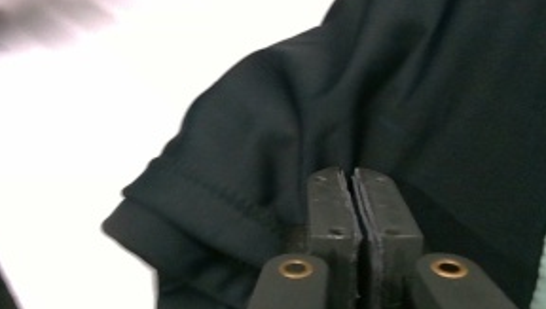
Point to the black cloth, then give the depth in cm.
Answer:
(438, 69), 12.4 cm

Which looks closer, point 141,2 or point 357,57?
point 357,57

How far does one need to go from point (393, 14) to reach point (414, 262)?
0.087 m

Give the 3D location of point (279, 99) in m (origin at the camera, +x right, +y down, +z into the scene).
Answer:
(0.003, -0.018, 0.137)

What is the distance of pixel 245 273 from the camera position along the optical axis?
0.381ft

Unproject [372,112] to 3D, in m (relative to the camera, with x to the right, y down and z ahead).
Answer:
(0.032, -0.013, 0.130)

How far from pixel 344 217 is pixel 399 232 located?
0.49 inches

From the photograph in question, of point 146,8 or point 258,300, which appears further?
point 146,8

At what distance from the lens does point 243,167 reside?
0.123 m

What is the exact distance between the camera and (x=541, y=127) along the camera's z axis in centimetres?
11.3

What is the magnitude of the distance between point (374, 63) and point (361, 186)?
0.048 m

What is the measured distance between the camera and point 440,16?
131 millimetres

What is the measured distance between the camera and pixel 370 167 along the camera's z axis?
123 mm

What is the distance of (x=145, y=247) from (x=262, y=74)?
0.068 m

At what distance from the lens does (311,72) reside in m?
0.140

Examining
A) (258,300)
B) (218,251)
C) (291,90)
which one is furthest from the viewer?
(291,90)

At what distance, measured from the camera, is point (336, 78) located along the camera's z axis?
13.8cm

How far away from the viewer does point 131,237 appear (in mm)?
120
